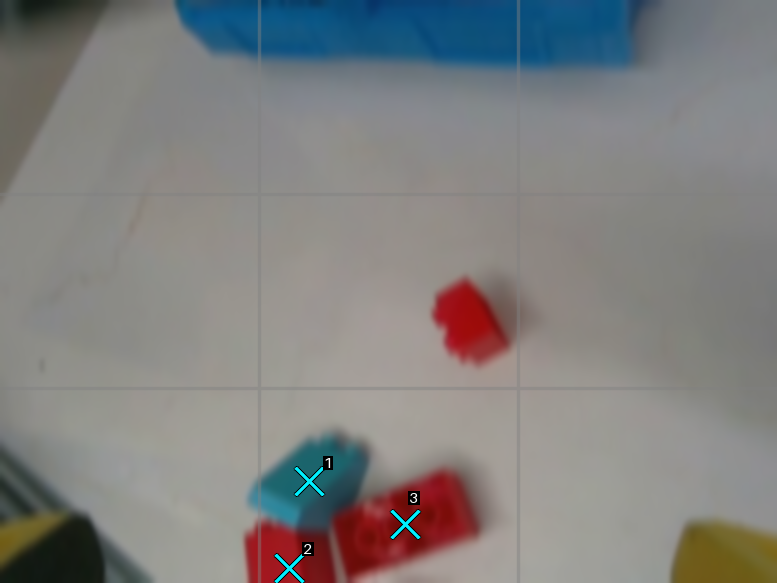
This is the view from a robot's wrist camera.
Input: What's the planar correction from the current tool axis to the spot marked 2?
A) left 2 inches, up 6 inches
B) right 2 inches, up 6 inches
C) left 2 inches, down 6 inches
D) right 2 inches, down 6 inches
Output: C
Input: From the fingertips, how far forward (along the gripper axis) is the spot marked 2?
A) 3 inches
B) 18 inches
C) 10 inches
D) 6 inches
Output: D
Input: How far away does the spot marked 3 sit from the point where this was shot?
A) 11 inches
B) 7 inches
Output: A
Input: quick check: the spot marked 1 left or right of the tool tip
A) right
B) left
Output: B
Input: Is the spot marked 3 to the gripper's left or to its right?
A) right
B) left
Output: A
